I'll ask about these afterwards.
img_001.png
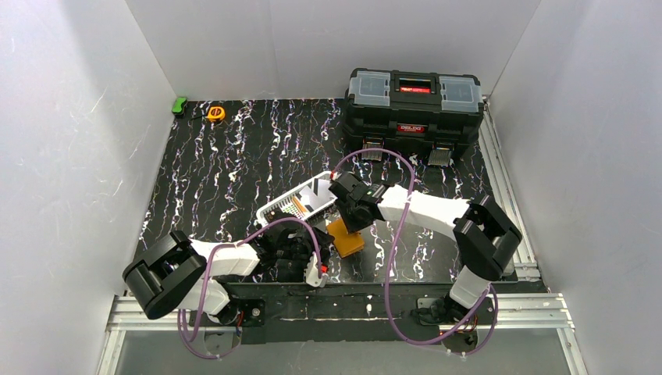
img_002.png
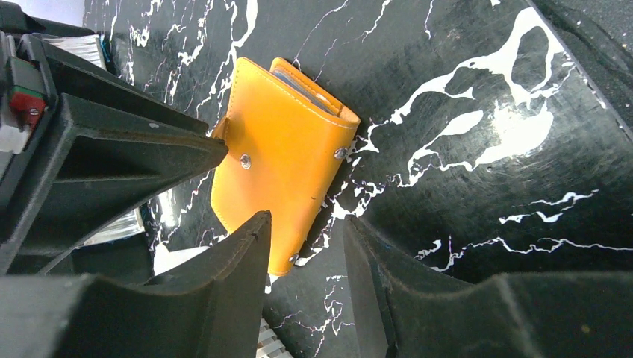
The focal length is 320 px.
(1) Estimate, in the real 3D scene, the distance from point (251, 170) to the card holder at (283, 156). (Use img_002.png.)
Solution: 1.1 inches
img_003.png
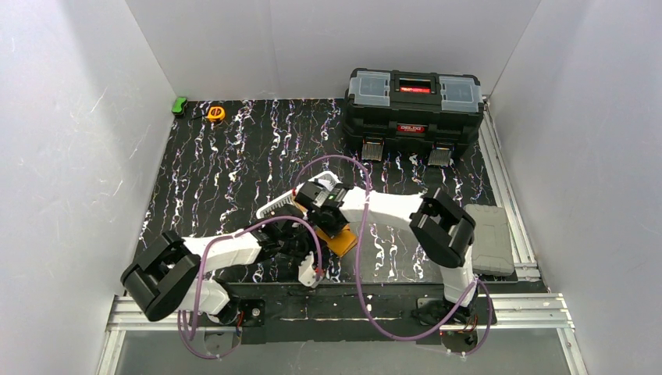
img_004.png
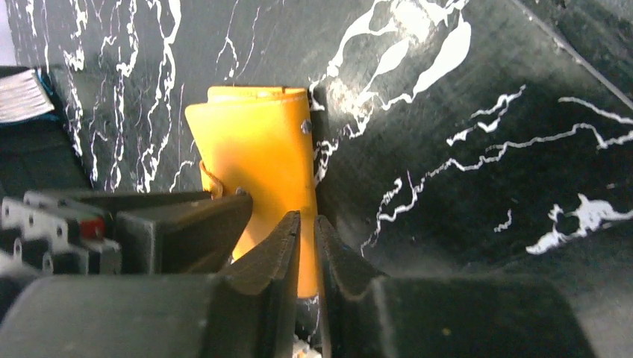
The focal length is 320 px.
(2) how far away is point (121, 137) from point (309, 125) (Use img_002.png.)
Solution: 3.0 inches
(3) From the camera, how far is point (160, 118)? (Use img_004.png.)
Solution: 9.8 inches
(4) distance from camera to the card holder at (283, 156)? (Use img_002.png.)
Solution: 6.5 inches
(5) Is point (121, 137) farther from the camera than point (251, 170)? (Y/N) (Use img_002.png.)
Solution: N
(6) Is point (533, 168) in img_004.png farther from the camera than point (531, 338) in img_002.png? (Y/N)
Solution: Y
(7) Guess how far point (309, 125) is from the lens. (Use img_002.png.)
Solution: 5.9 inches
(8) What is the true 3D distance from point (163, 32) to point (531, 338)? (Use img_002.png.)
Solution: 14.0 inches
